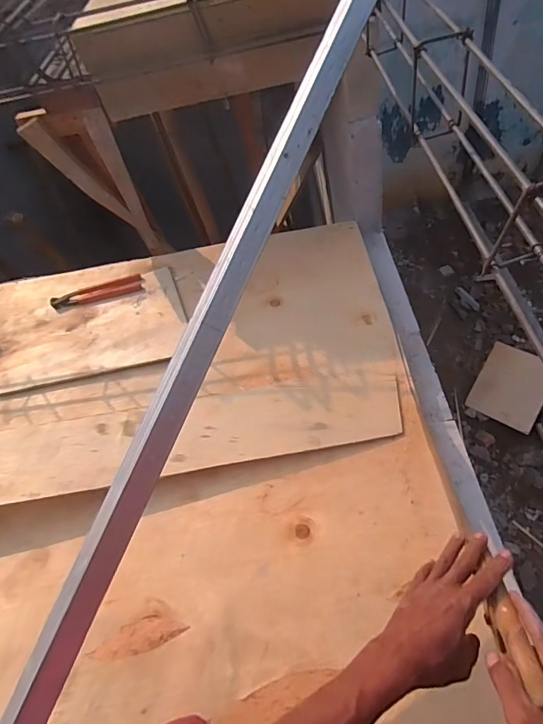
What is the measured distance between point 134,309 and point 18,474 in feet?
1.401

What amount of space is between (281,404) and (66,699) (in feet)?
1.682

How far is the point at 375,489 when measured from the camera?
0.739 m

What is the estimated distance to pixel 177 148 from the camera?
6.131ft

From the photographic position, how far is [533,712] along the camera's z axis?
0.369m

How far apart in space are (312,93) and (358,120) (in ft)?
1.452

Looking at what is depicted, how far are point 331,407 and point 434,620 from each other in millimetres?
430

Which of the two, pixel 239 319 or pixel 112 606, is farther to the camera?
pixel 239 319

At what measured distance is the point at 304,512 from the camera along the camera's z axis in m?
0.749

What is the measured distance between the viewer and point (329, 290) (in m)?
1.024

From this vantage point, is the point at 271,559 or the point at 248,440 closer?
the point at 271,559

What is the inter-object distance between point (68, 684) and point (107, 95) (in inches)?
41.14

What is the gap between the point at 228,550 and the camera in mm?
742

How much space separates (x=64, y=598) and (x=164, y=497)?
26.8 centimetres

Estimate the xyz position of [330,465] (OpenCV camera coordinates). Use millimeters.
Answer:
(110, 179, 787)

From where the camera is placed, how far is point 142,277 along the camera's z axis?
3.771 feet

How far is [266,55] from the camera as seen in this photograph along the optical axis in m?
0.833

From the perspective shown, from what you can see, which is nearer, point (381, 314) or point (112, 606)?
point (112, 606)

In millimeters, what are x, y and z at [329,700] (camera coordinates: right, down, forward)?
(53, 284, 398)

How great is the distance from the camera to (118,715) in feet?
2.184

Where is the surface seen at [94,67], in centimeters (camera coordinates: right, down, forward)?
(-35.8, -60.7, 86.3)

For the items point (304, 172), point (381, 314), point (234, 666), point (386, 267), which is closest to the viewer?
point (234, 666)

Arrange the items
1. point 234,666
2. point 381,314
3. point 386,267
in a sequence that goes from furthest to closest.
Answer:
point 386,267, point 381,314, point 234,666
